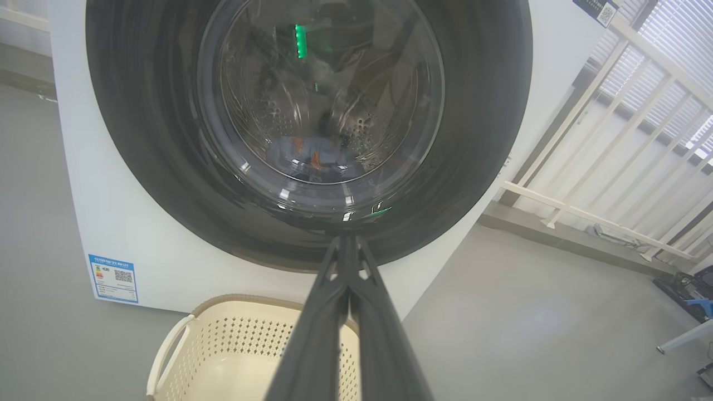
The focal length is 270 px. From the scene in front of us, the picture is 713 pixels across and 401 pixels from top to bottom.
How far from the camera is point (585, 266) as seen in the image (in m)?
1.554

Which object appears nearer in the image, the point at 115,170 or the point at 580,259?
the point at 115,170

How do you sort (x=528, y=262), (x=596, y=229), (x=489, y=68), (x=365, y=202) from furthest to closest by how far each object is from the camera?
(x=596, y=229) > (x=528, y=262) > (x=365, y=202) > (x=489, y=68)

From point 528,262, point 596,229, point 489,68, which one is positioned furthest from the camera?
point 596,229

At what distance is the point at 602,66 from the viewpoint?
121.2 centimetres

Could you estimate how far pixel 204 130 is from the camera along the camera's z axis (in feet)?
1.103

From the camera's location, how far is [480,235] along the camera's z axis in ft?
4.541

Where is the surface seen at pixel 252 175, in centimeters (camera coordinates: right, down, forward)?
(-14.9, -5.5, 38.0)

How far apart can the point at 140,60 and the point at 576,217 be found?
2.162m

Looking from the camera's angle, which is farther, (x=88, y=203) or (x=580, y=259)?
(x=580, y=259)

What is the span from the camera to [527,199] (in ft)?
5.403

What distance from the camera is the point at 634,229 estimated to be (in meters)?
1.765

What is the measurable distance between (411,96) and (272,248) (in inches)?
11.31

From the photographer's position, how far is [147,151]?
0.305 m

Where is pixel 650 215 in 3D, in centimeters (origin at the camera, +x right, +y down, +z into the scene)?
(193.5, 0.6, 171.7)

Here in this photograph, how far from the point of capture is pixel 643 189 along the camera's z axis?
5.263ft

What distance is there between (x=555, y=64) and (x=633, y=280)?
80.64 inches

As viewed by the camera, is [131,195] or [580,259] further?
[580,259]

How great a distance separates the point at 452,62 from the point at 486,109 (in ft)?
0.231

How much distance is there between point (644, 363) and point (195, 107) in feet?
5.188

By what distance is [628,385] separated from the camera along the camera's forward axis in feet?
2.713

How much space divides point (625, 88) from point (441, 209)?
1572mm

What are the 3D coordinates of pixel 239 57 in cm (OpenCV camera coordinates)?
(-14.3, -18.9, 31.8)
